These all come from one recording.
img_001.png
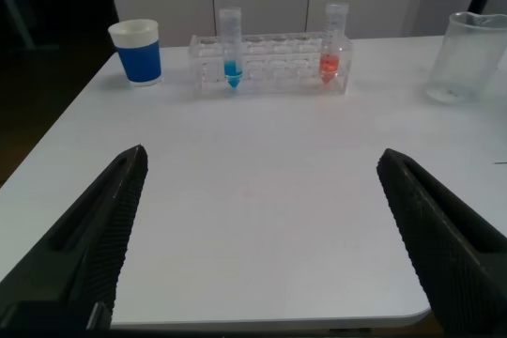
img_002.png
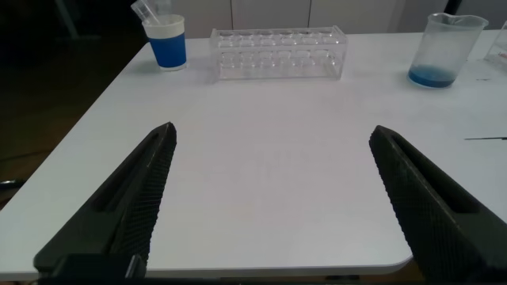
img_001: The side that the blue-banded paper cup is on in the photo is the left.
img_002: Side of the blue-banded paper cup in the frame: left.
